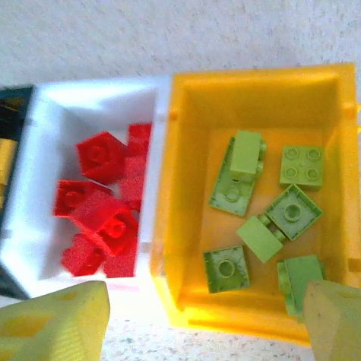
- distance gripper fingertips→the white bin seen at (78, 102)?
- Straight-line range from the fingertips to the white bin seen at (78, 102): 21.5 cm.
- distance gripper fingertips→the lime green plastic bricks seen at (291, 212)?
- Straight-line range from the fingertips to the lime green plastic bricks seen at (291, 212): 15.1 cm.
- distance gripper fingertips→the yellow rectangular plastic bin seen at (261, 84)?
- Straight-line range from the fingertips to the yellow rectangular plastic bin seen at (261, 84): 15.2 cm.
